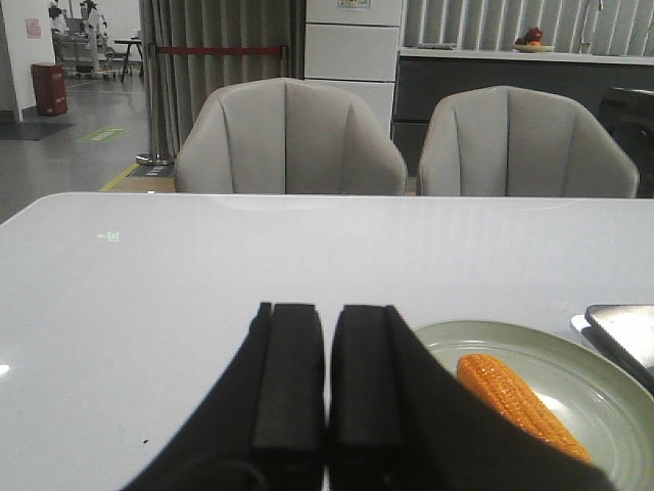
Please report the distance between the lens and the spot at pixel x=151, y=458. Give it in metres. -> That's 0.334 m.
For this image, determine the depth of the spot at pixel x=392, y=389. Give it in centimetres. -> The camera is 8.7 cm from the spot at pixel x=392, y=389.
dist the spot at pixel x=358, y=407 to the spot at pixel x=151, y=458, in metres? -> About 0.306 m, straight-line.
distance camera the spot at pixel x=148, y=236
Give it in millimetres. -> I'd say 694 mm.
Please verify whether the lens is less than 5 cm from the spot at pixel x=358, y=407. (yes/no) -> no
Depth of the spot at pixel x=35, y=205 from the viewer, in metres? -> It's 0.795 m away.
